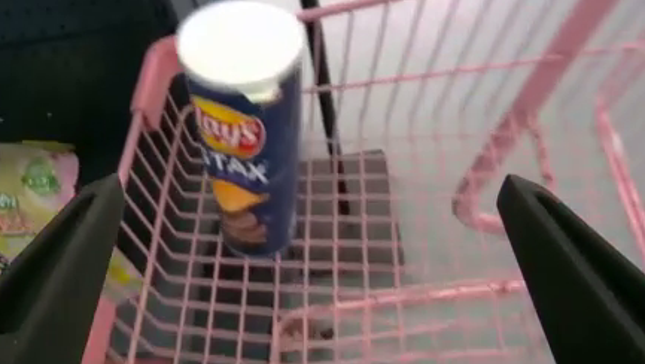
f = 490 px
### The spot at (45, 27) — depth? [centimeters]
49.9 centimeters

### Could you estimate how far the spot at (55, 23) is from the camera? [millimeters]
494 millimeters

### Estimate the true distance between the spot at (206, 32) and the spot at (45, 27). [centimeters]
33.3 centimeters

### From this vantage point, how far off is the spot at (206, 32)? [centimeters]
27.0 centimeters

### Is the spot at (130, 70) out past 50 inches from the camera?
no

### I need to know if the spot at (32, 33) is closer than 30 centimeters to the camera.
no

